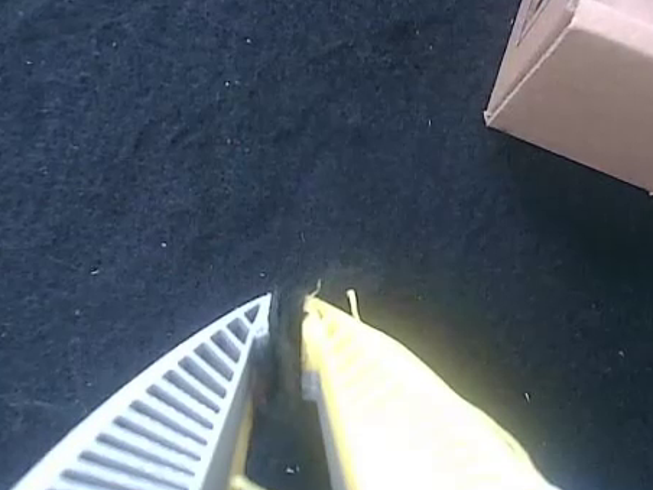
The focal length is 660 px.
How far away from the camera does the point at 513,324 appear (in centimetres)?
16.4

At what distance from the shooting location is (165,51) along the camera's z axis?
0.564 feet

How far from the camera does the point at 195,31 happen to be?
174 millimetres

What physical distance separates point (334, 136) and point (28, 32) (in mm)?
83

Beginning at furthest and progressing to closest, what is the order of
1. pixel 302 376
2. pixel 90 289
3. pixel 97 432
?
pixel 90 289
pixel 302 376
pixel 97 432

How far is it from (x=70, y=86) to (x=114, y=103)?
1.2cm

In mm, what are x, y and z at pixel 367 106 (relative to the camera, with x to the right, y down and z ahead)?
(11, -37, 175)

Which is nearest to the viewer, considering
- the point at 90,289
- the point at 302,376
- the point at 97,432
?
the point at 97,432

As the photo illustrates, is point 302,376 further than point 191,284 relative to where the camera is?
No

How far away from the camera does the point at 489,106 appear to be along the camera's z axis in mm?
178

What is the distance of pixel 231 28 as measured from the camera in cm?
17.6

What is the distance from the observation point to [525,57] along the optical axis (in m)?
0.154

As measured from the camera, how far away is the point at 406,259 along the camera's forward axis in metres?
0.165

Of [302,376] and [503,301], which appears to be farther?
[503,301]

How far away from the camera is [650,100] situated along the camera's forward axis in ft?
0.457

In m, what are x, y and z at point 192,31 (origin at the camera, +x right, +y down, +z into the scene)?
(-0.036, -0.057, 0.174)

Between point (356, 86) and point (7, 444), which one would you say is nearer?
point (7, 444)

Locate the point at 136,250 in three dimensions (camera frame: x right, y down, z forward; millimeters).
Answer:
(-45, 1, 158)

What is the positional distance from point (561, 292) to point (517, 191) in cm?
2.9

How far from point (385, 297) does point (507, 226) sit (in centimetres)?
3.8

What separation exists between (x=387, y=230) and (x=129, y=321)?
66mm

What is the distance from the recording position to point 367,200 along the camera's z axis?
0.168 metres

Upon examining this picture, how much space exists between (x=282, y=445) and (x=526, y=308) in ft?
0.225
